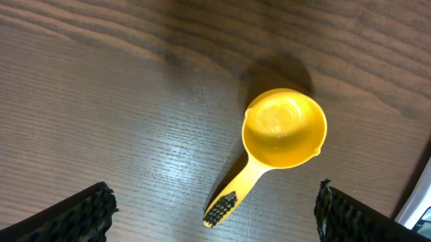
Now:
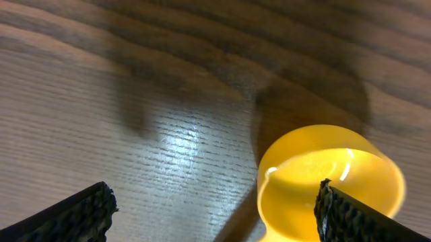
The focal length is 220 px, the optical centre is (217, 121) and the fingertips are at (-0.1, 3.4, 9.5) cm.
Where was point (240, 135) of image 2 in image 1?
[231, 100]
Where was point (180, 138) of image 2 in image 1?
[192, 103]
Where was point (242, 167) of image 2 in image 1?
[232, 124]
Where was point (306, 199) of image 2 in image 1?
[274, 145]
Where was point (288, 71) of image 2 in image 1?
[259, 59]
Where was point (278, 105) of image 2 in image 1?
[254, 81]
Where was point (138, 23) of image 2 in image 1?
[171, 30]
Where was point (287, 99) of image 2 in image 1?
[260, 77]
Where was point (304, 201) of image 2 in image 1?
[273, 145]
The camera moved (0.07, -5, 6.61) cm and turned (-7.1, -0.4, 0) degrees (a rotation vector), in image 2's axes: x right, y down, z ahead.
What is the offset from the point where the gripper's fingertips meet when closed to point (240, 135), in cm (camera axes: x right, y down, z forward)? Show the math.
Match in image 1: (231, 100)
Lens distortion: small
Without the rotation = (231, 100) rotated by (7.1, 0.4, 0) degrees = (233, 72)
Parallax in y = 72 - 135 = -63 px
Pixels from centre = 72 - 121 = -49 px
Depth = (focal length * move down - pixels from centre * move ahead) / parallax = (220 * (-5) - (-49) * 6.61) / (-63) = (-1100 - (-323.89)) / (-63) = -776.11 / (-63) = 12.3 cm
Right of the camera = (x - centre x) * depth / focal length = (240 - 217) * 12.3 / 220 = 1.3 cm
Down from the camera = (y - centre y) * depth / focal length = (135 - 121) * 12.3 / 220 = 0.8 cm
Offset = (right, down, depth) - fingertips = (1.3, 0.8, 12.3) - (-0.1, 3.4, 9.5) = (1.4, -2.6, 2.8) cm
If I closed now, would that point be between the fingertips? no
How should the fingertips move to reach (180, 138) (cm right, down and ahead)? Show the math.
Match in image 1: (192, 103)
Lens distortion: small
Without the rotation = (192, 103) rotated by (7.1, 0.4, 0) degrees = (193, 75)
Parallax in y = 75 - 138 = -63 px
Pixels from centre = 75 - 121 = -46 px
Depth = (focal length * move down - pixels from centre * move ahead) / parallax = (220 * (-5) - (-46) * 6.61) / (-63) = (-1100 - (-304.06)) / (-63) = -795.94 / (-63) = 12.6 cm
Right of the camera = (x - centre x) * depth / focal length = (180 - 217) * 12.6 / 220 = -2.1 cm
Down from the camera = (y - centre y) * depth / focal length = (138 - 121) * 12.6 / 220 = 1.0 cm
Offset = (right, down, depth) - fingertips = (-2.1, 1.0, 12.6) - (-0.1, 3.4, 9.5) = (-2.0, -2.4, 3.1) cm
If I closed now, would that point be between the fingertips? no
